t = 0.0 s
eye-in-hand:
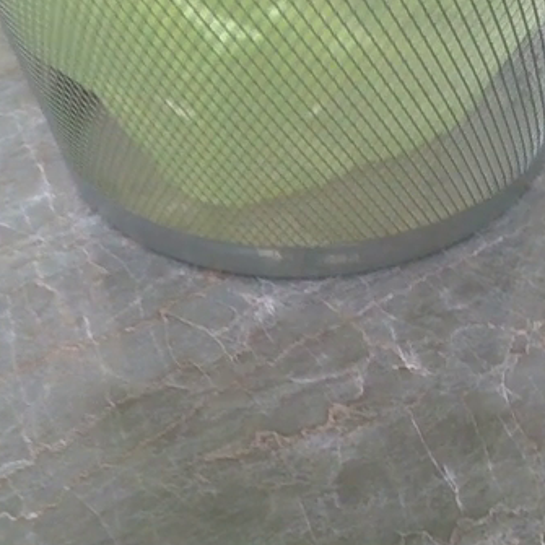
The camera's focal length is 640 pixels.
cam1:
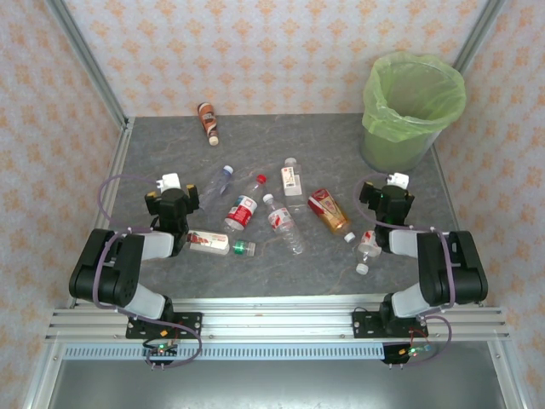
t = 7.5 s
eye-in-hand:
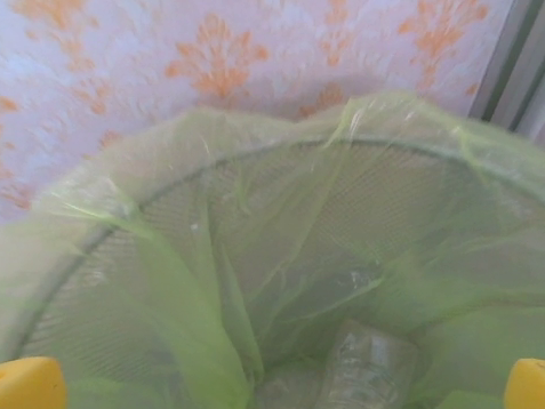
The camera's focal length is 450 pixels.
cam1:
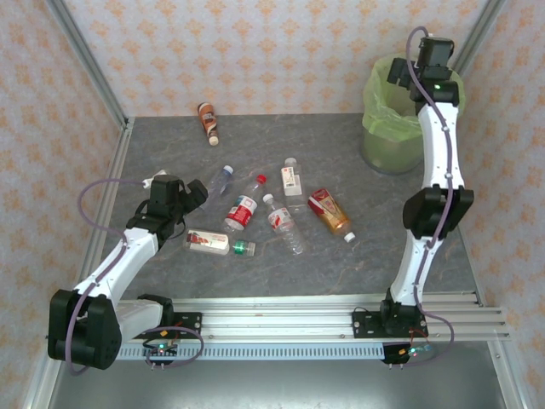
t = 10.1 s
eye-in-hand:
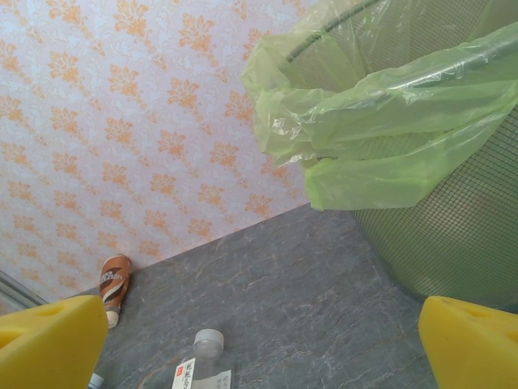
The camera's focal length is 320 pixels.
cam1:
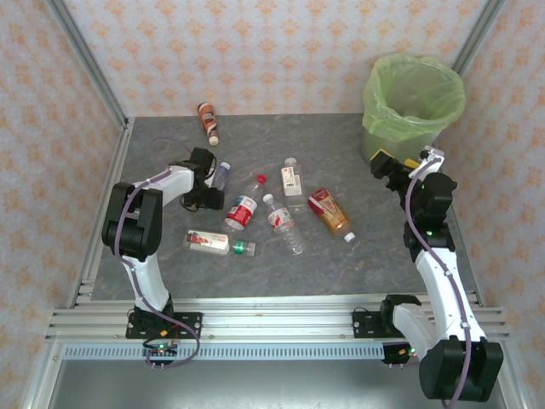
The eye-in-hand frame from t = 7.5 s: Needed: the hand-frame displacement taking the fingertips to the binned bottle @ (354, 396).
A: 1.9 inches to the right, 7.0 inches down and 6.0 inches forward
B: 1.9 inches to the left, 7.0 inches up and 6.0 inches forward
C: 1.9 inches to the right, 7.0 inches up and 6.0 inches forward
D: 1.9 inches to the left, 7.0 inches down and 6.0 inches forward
A
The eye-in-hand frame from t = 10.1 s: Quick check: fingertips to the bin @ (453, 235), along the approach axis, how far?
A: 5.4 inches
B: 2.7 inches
A
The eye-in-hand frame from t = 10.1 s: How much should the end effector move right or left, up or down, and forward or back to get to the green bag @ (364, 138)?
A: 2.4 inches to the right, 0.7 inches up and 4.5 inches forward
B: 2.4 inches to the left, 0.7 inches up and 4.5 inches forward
A
